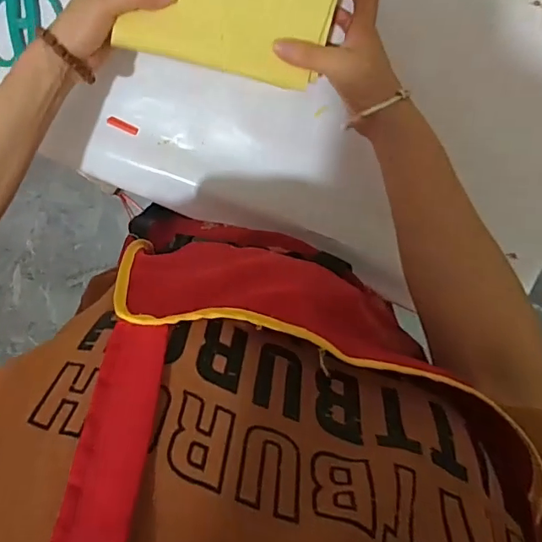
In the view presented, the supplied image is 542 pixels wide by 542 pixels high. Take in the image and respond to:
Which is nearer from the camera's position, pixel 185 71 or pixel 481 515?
pixel 481 515

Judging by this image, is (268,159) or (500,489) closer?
(500,489)

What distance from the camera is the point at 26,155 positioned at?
0.336 meters

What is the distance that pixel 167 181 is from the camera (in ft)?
1.521

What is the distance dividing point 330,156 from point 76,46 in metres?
0.255

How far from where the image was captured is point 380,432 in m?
0.236

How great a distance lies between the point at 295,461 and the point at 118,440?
0.069 m

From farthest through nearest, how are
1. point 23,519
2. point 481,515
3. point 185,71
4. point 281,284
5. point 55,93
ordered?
point 185,71 → point 55,93 → point 281,284 → point 481,515 → point 23,519

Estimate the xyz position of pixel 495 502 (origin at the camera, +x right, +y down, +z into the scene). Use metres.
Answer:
(0.085, 0.087, 0.241)

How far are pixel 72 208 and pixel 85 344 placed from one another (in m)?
1.274

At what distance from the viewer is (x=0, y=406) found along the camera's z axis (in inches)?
7.69

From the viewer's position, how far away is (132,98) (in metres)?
0.441

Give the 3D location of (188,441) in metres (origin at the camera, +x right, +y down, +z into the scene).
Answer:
(-0.033, 0.061, 0.200)

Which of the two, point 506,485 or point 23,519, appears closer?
point 23,519

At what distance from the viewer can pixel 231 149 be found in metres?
0.466

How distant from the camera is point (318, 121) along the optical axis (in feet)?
1.513

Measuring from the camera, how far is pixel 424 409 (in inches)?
10.00

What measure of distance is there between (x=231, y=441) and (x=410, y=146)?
25.7 cm

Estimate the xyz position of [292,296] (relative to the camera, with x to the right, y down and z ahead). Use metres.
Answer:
(0.009, 0.011, 0.287)

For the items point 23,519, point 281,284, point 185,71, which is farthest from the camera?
point 185,71

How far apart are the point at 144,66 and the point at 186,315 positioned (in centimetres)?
31.0

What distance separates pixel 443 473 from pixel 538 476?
57 mm

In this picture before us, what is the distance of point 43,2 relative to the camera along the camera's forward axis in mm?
411
